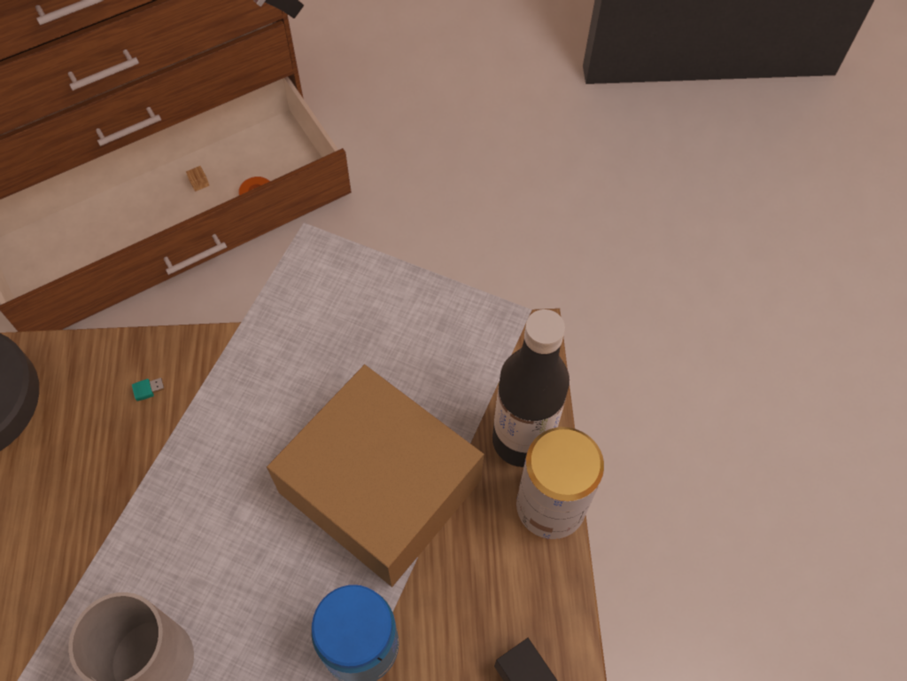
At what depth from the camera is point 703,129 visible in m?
2.05

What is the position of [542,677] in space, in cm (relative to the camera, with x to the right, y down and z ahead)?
(7.5, 28.2, 78.2)

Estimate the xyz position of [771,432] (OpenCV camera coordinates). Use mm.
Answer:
(585, 169, 1716)

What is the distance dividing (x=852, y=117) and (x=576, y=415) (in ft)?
3.20

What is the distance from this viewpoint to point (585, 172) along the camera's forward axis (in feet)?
6.53

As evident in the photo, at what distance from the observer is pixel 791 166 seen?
6.576 feet

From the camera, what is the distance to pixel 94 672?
0.76 m

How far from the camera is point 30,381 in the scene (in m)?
0.92

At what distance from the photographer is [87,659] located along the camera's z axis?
751 mm

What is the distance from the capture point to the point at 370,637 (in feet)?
2.42

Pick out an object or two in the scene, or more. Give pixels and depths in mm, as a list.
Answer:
- jar [355,634]: 740 mm
- plug [147,388]: 933 mm

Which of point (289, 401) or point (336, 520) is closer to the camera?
point (336, 520)

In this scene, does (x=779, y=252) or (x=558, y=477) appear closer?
(x=558, y=477)

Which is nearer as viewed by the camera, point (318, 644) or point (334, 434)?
point (318, 644)

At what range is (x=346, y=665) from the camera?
0.73 metres

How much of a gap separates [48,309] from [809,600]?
4.735 ft

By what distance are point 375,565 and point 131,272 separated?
3.729ft

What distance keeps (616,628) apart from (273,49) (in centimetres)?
124.6
